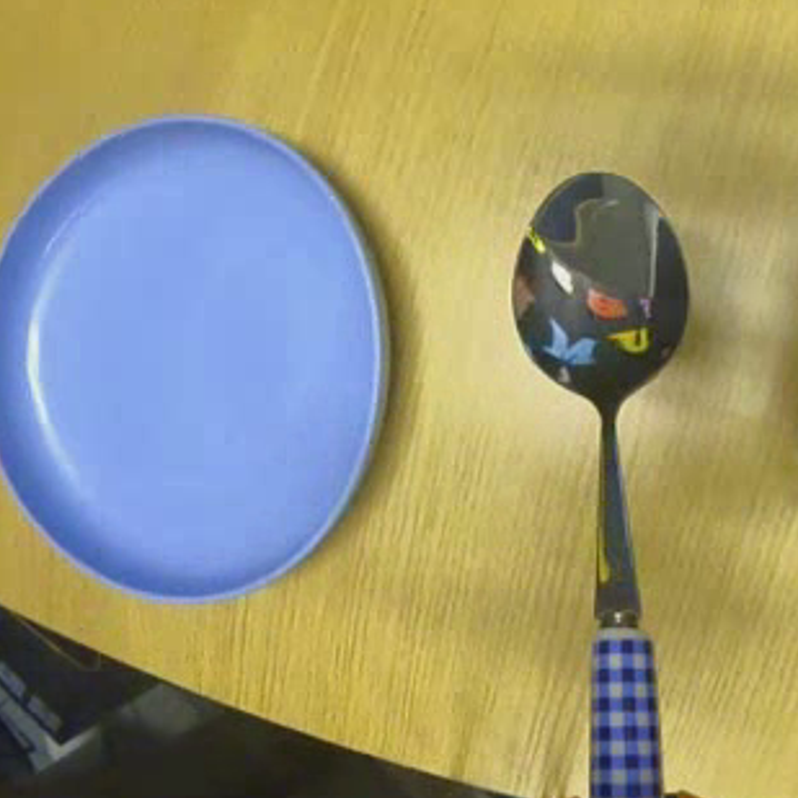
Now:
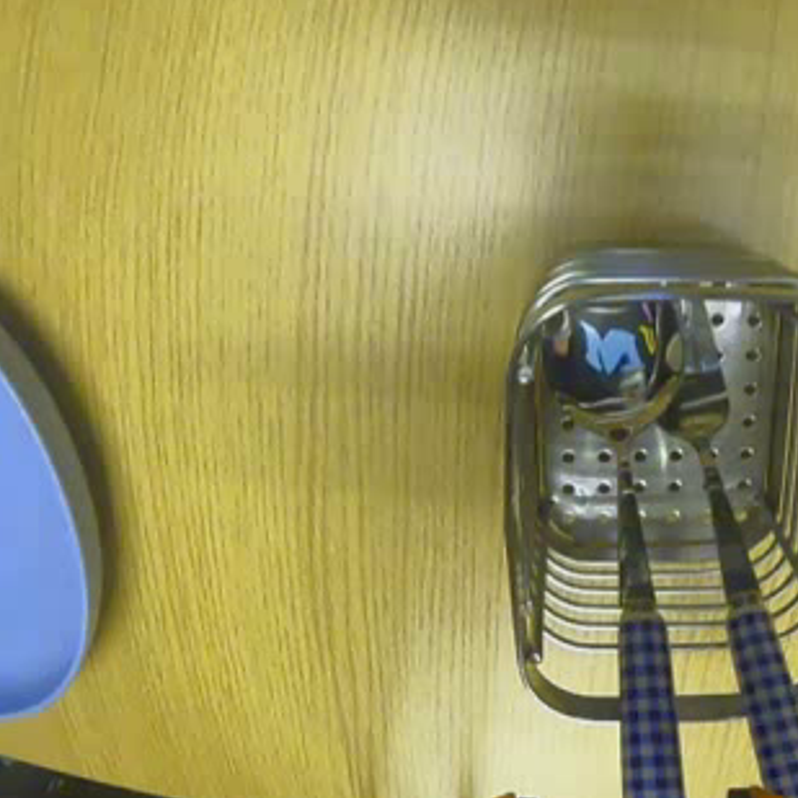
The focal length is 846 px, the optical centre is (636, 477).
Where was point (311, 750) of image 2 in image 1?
[497, 699]
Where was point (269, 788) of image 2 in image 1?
[437, 738]
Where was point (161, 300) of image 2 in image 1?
[500, 234]
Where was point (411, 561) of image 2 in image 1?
[666, 501]
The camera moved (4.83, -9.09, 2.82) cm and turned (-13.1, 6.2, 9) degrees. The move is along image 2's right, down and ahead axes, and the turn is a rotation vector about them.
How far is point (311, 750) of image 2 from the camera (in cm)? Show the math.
In image 1: (497, 699)
Lens distortion: too large to triangulate
Depth by eye ≈ 30.6 cm
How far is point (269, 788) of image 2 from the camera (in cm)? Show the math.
In image 1: (437, 738)
Lens distortion: too large to triangulate
Depth by eye ≈ 31.4 cm
